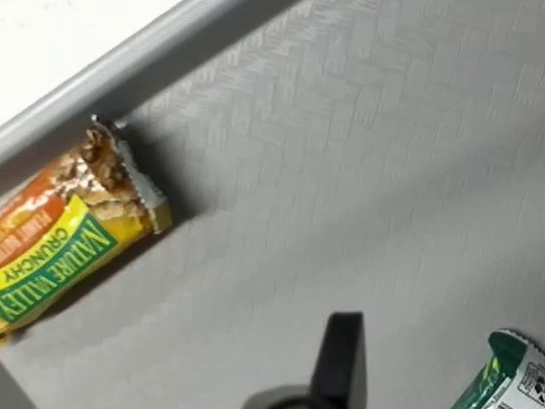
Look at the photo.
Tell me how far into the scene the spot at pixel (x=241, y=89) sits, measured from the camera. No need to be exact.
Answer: about 30 centimeters
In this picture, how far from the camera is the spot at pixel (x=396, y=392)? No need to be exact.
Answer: about 32 centimeters
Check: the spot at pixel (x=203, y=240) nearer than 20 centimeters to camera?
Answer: no
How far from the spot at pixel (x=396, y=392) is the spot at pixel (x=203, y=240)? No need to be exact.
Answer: about 11 centimeters
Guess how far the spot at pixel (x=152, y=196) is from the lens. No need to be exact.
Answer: about 30 centimeters
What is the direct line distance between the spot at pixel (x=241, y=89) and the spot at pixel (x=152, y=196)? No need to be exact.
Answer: about 5 centimeters
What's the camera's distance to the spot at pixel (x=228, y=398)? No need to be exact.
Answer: about 34 centimeters
